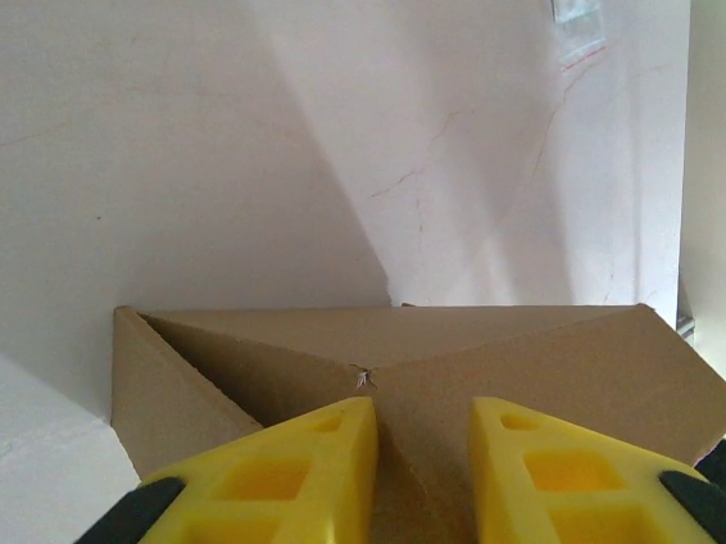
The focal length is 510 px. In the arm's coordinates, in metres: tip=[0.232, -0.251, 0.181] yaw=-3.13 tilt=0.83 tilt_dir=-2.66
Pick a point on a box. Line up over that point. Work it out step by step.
Box: pixel (539, 365)
Going straight down, the gripper lands at: (401, 414)
Error right in the image ≈ 0.049 m
Error up in the image ≈ -0.004 m
Image right, in the arm's axes = (cos(yaw), sin(yaw)) = (cos(-3.13), sin(-3.13)) = (-1.000, -0.012)
Image up, in the arm's axes = (-sin(yaw), cos(yaw)) = (0.012, -1.000)
Move = error right × image right + error up × image up = 0.049 × (-1.000, -0.012) + (-0.004) × (0.012, -1.000) = (-0.049, 0.003) m
New position = tip + move = (0.232, -0.251) + (-0.049, 0.003) = (0.183, -0.248) m
Length of the move = √((-0.049)² + 0.003²) = 0.049 m
Already lined up (within 0.02 m)? 0.049 ≥ 0.02, so no
